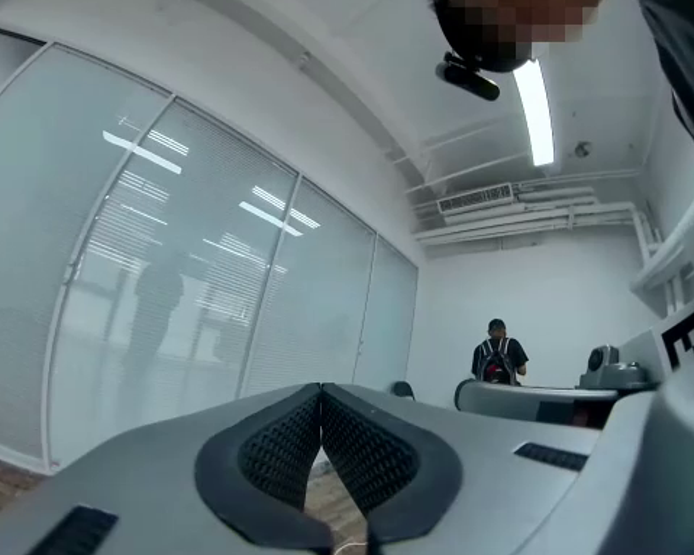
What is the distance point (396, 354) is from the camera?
250.3 centimetres

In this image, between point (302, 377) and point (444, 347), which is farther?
point (444, 347)

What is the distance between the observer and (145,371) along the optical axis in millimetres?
760

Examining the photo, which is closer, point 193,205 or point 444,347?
point 193,205

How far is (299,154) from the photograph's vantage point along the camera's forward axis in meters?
1.595

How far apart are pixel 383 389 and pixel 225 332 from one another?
6.053 ft

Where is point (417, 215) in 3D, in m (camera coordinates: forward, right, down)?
(3.290, 1.105, -0.957)

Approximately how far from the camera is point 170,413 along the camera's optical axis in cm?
81.8

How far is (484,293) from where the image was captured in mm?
2613

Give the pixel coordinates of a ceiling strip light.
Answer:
(533, 113)

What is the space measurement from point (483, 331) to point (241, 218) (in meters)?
2.792

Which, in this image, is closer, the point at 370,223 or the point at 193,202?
the point at 193,202

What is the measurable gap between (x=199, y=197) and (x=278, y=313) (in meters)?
0.870

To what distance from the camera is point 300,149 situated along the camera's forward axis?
5.287 ft

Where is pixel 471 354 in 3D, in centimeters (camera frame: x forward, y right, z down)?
(241.0, 150.5, 90.5)

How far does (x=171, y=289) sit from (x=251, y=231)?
0.588 meters

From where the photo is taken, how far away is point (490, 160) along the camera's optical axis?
91.44 inches

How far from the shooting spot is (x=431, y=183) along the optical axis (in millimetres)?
2530
